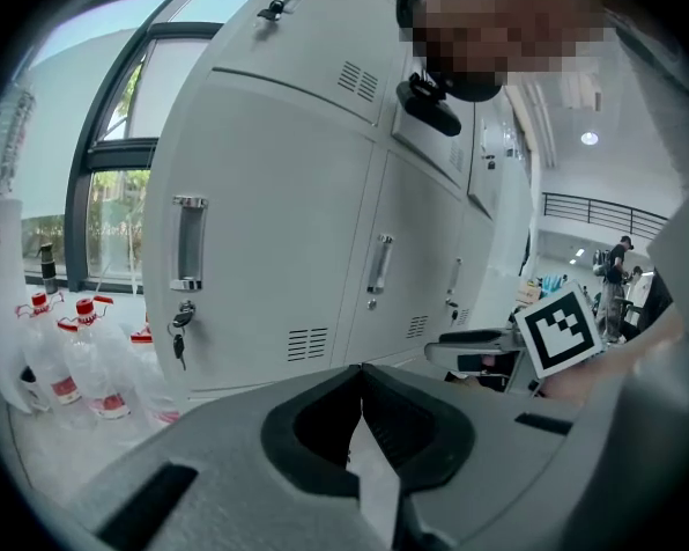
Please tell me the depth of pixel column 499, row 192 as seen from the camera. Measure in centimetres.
51.1 centimetres, roughly.

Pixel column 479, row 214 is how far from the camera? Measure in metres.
0.450 metres, roughly.

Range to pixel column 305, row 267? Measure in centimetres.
Around 24.5 centimetres.

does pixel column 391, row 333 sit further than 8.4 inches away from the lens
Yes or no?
yes

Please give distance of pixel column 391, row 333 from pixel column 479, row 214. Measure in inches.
Just about 18.2 inches.

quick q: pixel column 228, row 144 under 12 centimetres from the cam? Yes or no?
no

